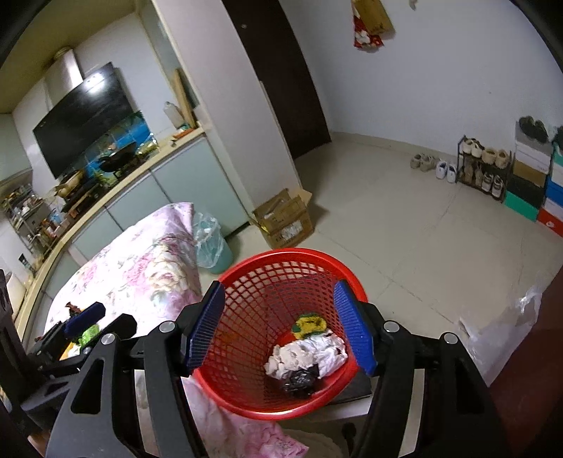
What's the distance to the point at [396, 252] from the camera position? I'd say 38.0 inches.
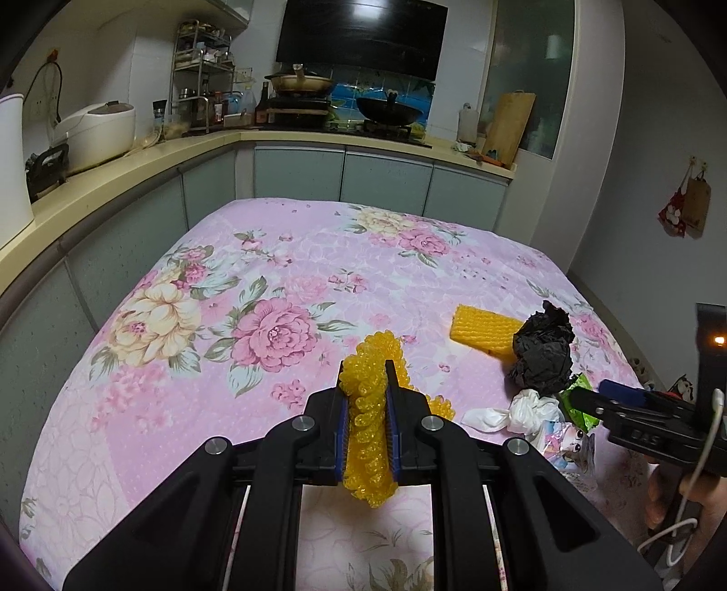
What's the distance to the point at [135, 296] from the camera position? I'd say 9.0 inches.
